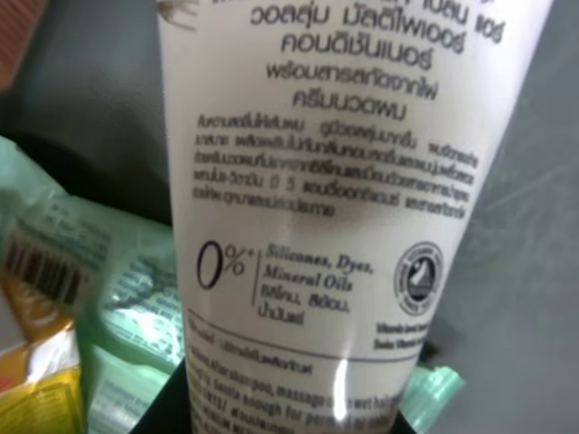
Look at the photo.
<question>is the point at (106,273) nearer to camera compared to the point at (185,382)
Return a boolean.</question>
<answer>false</answer>
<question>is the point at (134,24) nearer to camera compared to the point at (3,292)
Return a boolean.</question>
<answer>false</answer>
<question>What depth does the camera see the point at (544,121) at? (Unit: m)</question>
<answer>Looks like 0.106 m.</answer>
